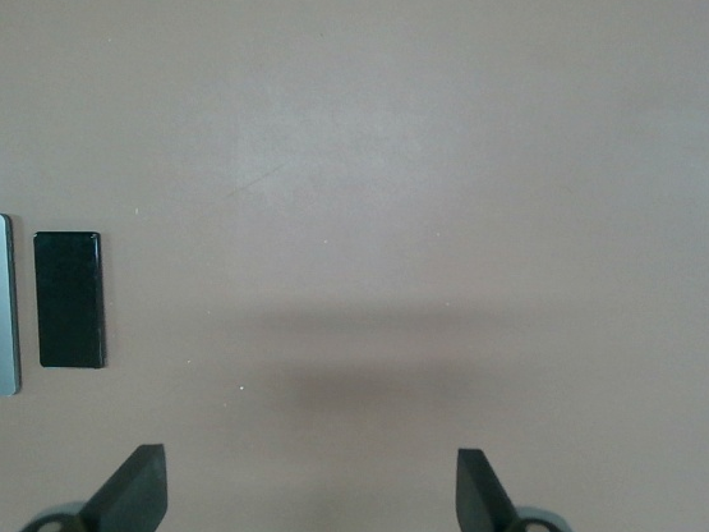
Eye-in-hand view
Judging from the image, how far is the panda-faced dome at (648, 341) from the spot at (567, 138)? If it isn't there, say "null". null
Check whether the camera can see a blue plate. No.
Point to a phone. If it isn't there, say "null". (70, 298)
What's the distance to the spot at (276, 55) from the camera position? 540 mm.
